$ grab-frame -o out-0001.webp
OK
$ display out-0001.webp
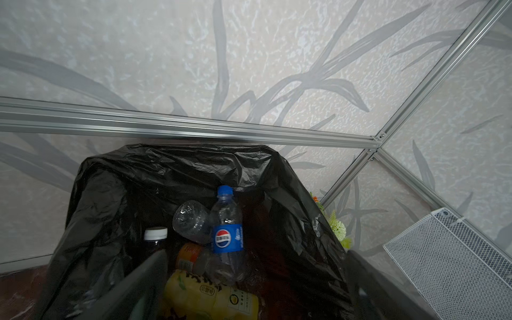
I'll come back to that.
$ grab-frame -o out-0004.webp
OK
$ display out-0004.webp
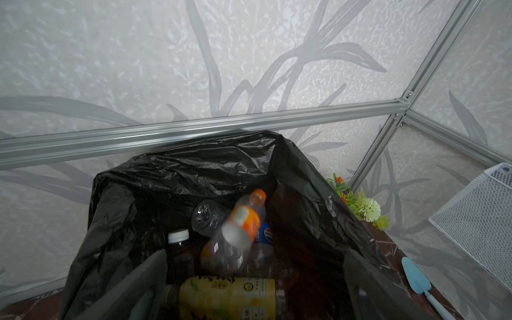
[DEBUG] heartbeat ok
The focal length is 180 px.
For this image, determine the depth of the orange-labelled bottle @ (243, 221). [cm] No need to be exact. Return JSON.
{"result_cm": 31}
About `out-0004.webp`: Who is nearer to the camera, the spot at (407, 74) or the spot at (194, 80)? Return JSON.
{"result": "spot at (194, 80)"}
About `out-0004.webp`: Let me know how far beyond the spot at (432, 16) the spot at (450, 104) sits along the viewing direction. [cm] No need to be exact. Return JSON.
{"result_cm": 6}
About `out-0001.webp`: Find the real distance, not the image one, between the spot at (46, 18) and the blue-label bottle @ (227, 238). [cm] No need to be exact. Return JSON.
{"result_cm": 37}
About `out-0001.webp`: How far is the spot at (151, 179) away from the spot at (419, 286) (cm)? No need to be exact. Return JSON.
{"result_cm": 78}
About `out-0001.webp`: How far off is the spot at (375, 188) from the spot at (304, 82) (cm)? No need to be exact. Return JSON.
{"result_cm": 51}
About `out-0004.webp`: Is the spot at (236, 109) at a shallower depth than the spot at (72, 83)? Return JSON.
{"result": false}
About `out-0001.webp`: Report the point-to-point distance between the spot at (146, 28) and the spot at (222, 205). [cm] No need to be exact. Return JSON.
{"result_cm": 28}
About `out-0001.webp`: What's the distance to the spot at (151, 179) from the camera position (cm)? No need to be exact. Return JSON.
{"result_cm": 26}
